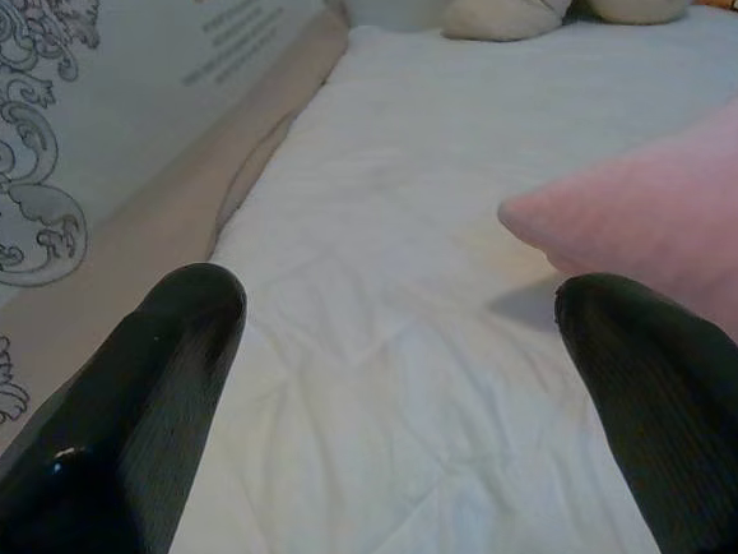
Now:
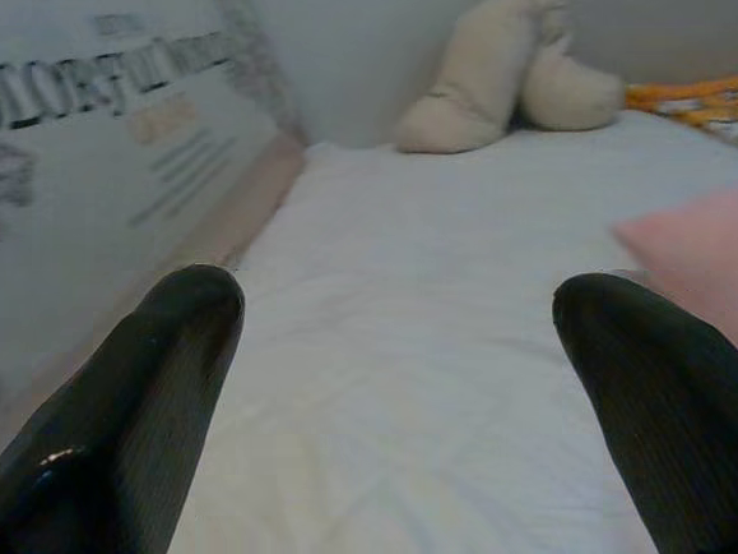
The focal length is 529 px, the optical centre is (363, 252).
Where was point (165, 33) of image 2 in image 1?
out of view
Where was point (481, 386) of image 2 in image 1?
[520, 253]
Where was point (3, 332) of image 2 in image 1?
[81, 166]
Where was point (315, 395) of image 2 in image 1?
[362, 250]
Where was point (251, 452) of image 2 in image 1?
[304, 292]
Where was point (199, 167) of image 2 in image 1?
[248, 34]
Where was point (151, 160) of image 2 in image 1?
[204, 19]
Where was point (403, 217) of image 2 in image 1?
[450, 100]
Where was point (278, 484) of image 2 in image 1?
[330, 318]
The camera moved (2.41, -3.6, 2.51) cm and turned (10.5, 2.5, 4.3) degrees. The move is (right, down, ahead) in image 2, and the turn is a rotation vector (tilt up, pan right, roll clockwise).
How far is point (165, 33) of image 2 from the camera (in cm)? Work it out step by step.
Match in image 1: out of view, so can't triangulate
Depth by eye ≈ 82.6 cm
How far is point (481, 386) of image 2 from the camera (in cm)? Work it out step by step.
Match in image 1: (520, 253)
Lens distortion: small
Corrected for the turn = (520, 253) rotated by (-10.5, -2.5, -4.3) degrees = (501, 339)
Disparity in y = 339 - 386 = -47 px
Pixels from centre = 339 - 252 = 87 px
Depth = (focal length · move down - pixels from centre · move ahead) / disparity = (529 · (-3.6) - 87 · 2.51) / (-47) = (-1904.4 - 218.37) / (-47) = -2122.77 / (-47) = 45.2 cm
